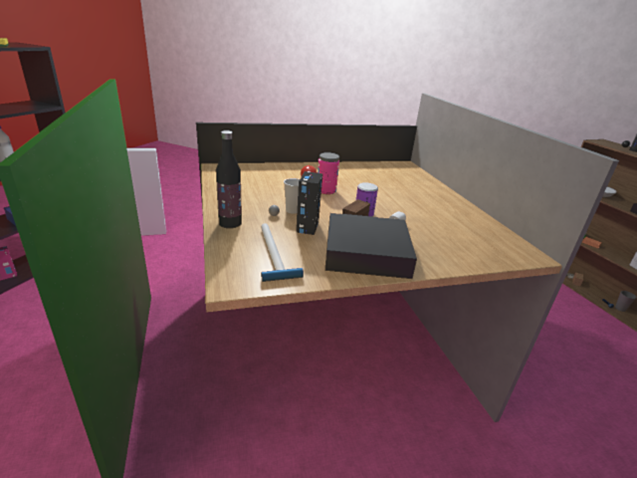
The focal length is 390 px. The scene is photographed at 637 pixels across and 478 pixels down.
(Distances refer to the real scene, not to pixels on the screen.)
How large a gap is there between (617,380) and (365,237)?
156.7 cm

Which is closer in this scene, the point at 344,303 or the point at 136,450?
the point at 136,450

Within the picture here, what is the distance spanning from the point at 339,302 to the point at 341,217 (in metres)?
1.017

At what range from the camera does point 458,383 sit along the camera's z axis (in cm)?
172.1

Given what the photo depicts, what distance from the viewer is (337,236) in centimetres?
112.7

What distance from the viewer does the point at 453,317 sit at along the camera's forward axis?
178.7 cm

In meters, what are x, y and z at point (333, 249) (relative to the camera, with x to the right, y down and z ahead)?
(0.042, 0.028, 1.060)

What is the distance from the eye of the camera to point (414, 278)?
1.088 metres

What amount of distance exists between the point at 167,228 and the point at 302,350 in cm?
147.9

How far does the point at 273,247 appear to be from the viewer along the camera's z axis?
3.700ft

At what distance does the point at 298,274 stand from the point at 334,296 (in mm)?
113

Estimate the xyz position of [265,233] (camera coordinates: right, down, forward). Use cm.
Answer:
(-16.5, -1.7, 120.5)

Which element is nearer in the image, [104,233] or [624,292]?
[104,233]

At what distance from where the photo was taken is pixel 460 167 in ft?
5.472

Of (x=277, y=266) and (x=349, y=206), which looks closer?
(x=277, y=266)

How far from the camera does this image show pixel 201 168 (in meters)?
1.732

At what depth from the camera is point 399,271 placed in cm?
107.3
